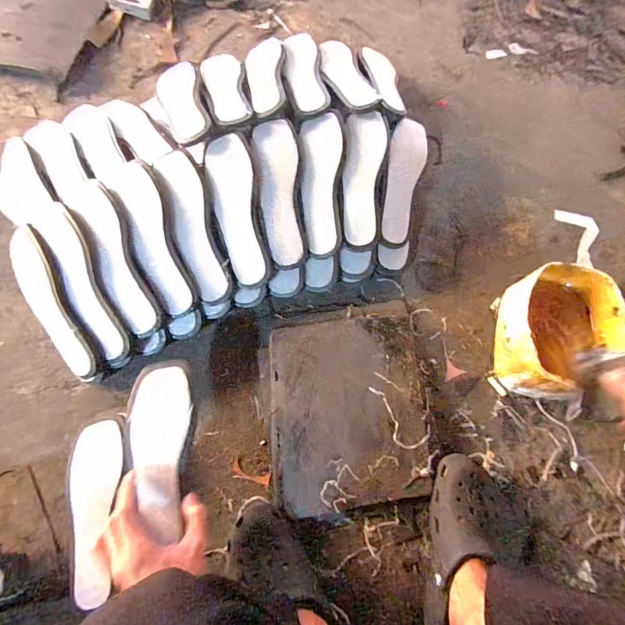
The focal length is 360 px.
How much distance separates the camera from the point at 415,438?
560 millimetres

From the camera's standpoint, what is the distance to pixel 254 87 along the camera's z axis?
0.638 meters

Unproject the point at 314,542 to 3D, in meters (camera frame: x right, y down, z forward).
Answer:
(0.002, 0.332, 0.520)

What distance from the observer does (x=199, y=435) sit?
59.1 cm

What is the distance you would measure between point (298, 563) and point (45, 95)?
40.95 inches

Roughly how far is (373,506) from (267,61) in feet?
2.584

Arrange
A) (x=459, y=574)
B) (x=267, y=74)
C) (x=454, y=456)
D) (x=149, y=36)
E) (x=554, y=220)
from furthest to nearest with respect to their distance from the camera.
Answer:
1. (x=149, y=36)
2. (x=554, y=220)
3. (x=267, y=74)
4. (x=454, y=456)
5. (x=459, y=574)

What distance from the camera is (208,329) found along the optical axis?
604mm

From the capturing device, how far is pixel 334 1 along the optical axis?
0.864m

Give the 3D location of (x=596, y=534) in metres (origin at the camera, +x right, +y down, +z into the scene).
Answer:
(0.431, 0.337, 0.547)

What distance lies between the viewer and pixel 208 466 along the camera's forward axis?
58.1cm

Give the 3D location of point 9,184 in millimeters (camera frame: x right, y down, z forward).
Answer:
(-546, -230, 650)

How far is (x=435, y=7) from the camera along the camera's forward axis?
0.853 metres

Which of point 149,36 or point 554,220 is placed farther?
point 149,36

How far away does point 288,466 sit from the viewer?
55.0 centimetres

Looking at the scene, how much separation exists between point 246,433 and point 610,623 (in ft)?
1.885

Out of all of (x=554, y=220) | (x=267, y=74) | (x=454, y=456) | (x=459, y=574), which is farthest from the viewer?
(x=554, y=220)

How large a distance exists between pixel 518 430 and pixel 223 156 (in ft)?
2.189

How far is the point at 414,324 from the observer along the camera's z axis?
2.121ft

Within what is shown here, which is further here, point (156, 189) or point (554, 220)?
point (554, 220)

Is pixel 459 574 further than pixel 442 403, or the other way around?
pixel 442 403

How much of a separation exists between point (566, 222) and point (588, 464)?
1.445 feet

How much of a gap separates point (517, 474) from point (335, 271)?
1.448ft
